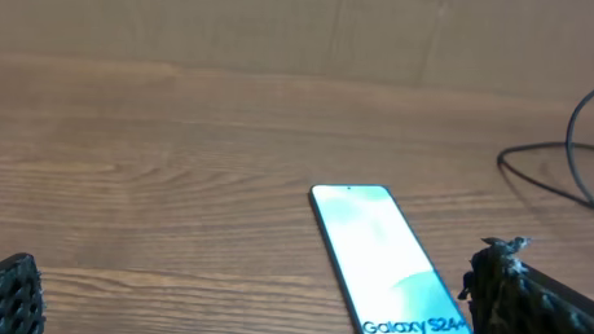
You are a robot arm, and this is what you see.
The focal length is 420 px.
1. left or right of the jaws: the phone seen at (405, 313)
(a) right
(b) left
a
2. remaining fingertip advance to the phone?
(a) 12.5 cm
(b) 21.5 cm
a
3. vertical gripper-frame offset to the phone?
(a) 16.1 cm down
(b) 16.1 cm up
a
